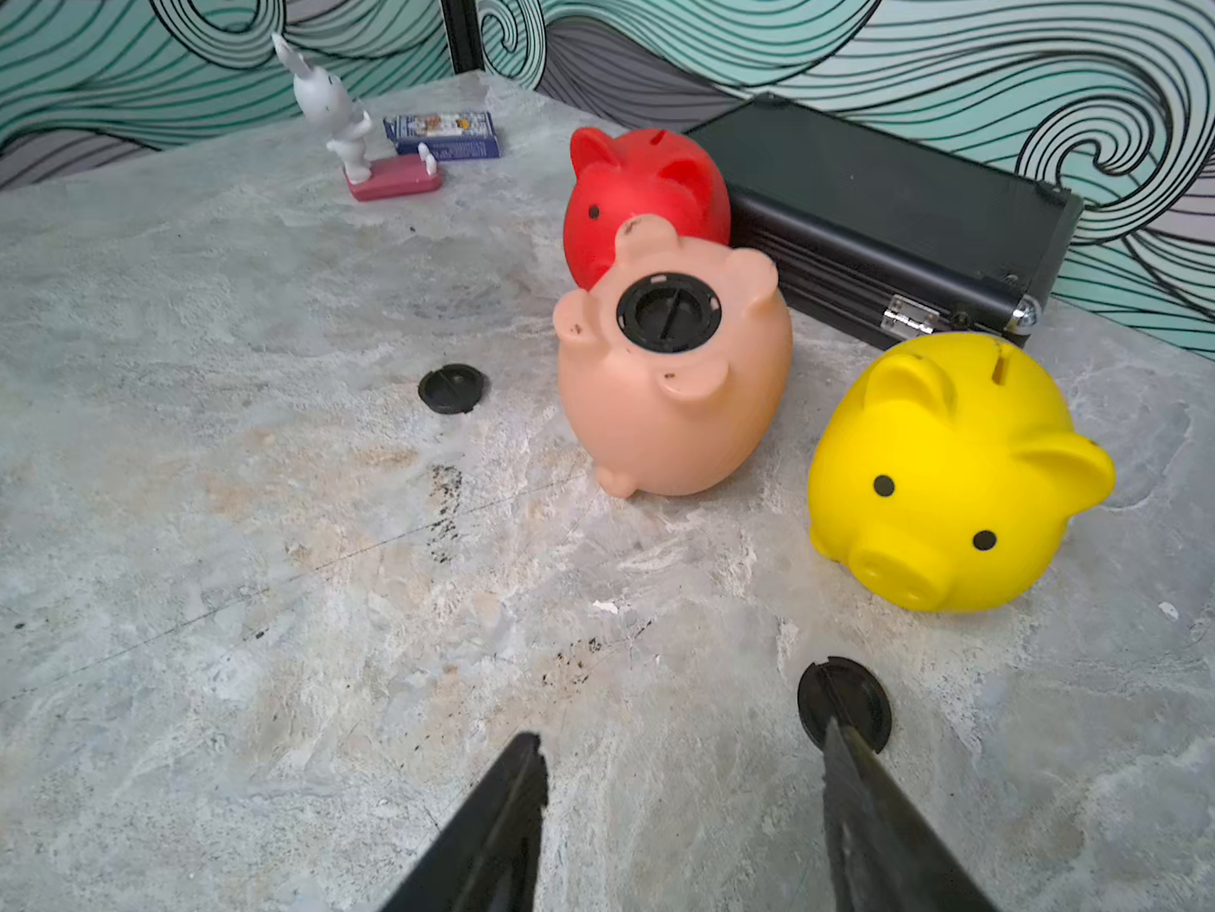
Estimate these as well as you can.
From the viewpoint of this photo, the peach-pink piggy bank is 8.7 inches away.
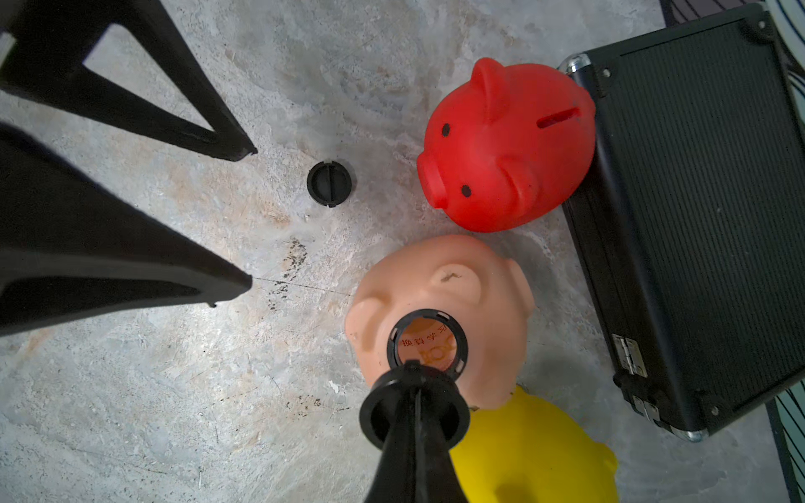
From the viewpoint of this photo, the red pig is 6.3 inches away.
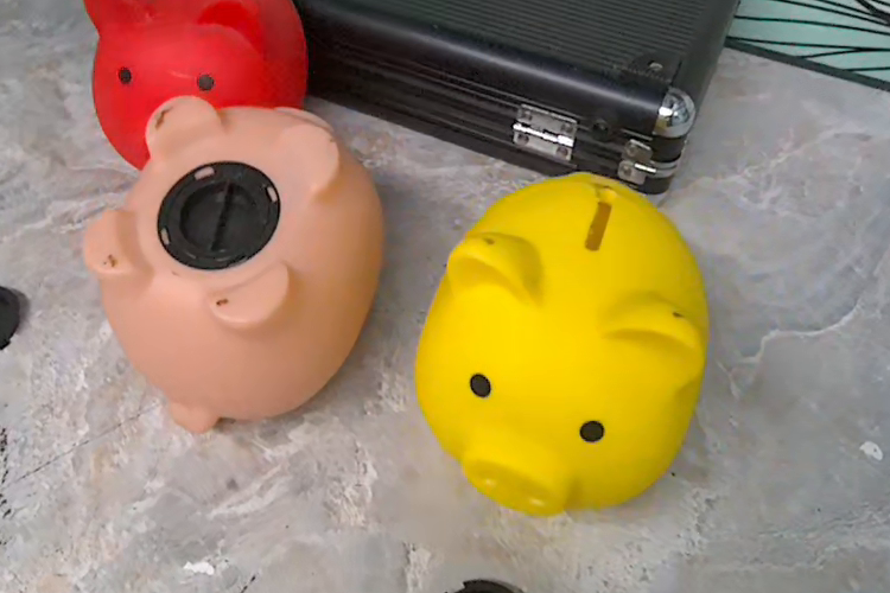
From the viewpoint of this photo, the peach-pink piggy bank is 10.8 inches away.
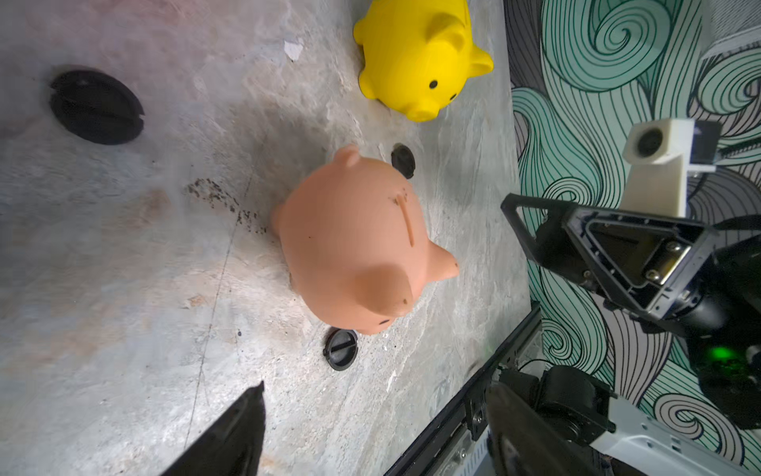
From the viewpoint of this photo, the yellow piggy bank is 9.2 inches away.
